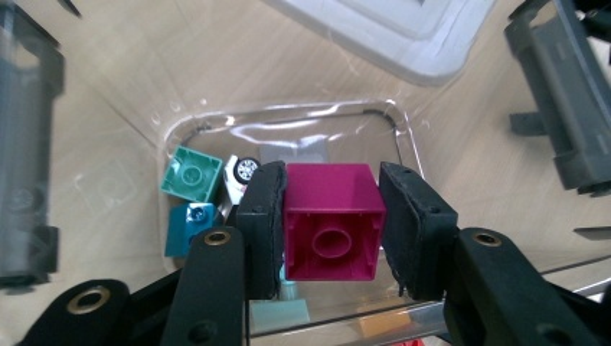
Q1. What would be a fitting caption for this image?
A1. A robotic gripper holds a toy brick above a clear container of small playthings.

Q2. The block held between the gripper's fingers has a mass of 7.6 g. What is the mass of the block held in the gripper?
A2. The held block has a mass of 7.6 g.

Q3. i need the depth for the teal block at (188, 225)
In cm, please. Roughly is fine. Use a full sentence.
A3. The camera is separated from the teal block at (188, 225) by 19 cm.

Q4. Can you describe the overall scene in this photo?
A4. A black gripper grasps a magenta toy block over a clear plastic container on a light wood-look surface. Inside the container are a few teal and blue pieces and a small white toy with a wheel. A white lid-like object lies near the top, and dark grey plastic parts frame the left and right sides.

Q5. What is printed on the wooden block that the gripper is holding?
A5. The held block isn't wooden; it looks like plain plastic with a hollow underside.

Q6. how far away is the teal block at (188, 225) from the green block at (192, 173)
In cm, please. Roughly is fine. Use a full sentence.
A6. The actual distance between the green block at (192, 173) and the teal block at (188, 225) is close to 4 cm.

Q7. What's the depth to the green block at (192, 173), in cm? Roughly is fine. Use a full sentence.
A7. The distance between the lens and the green block at (192, 173) is 21 cm.

